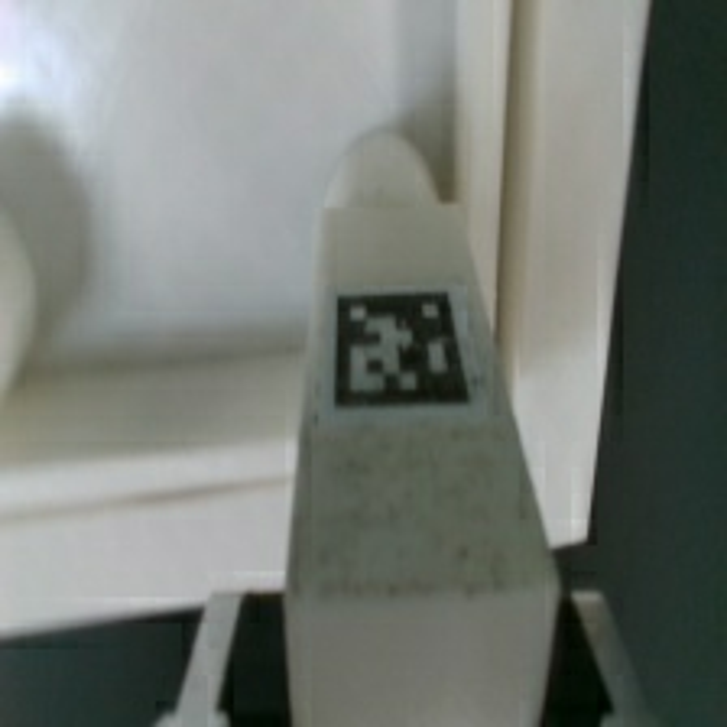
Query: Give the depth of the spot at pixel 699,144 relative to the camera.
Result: 5.3 inches
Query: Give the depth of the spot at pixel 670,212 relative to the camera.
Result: 5.6 inches
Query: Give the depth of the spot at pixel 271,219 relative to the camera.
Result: 5.4 inches
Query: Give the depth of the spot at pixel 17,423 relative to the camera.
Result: 5.4 inches
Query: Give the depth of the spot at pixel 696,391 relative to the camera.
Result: 6.2 inches
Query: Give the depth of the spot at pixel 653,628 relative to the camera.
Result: 7.4 inches
